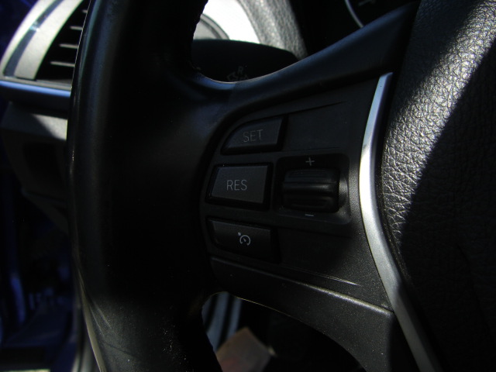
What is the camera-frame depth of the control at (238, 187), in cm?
18.0
